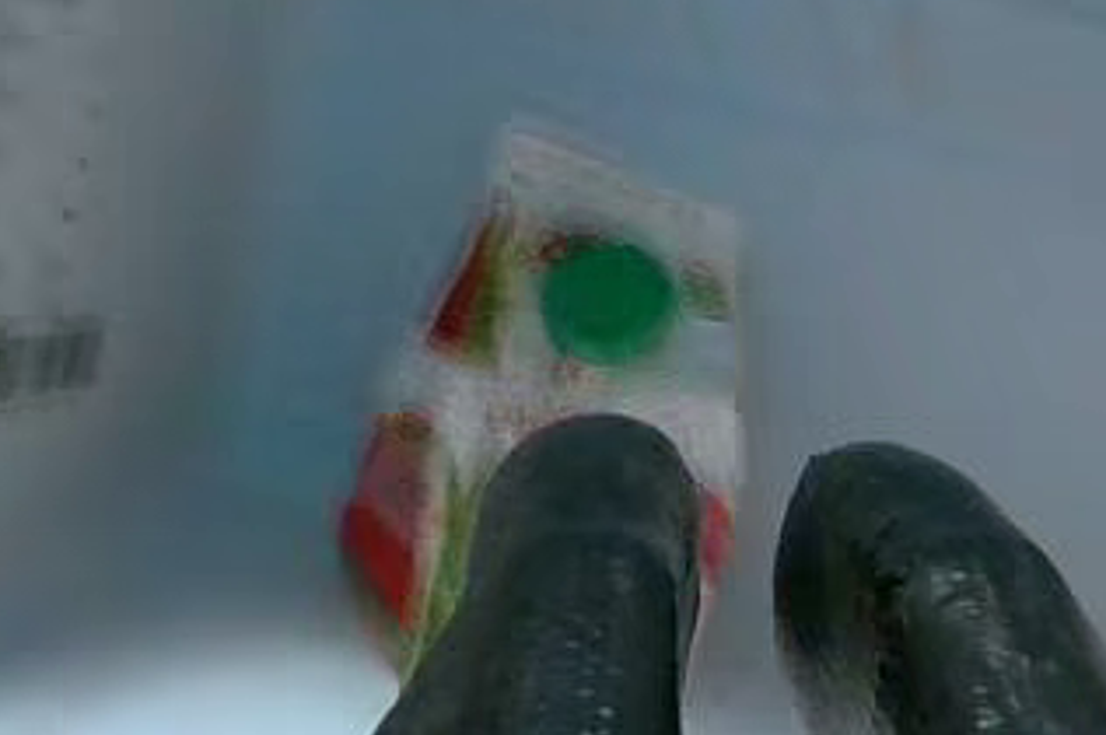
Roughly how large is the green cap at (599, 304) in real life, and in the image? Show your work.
True span: about 3.0 cm
Edge pixels: (544, 304), (677, 304)
Span in the image = 677 - 544 = 133 px
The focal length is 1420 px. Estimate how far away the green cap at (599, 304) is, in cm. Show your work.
Distance = focal length * true span / span in the image = 1420 * 3.0 / 133 = 32.0 cm
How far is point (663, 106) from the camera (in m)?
0.362
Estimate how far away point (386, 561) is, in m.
0.330
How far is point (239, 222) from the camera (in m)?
0.369
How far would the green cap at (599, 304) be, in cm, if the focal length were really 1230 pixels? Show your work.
Distance = focal length * true span / span in the image = 1230 * 3.0 / 133 = 27.7 cm
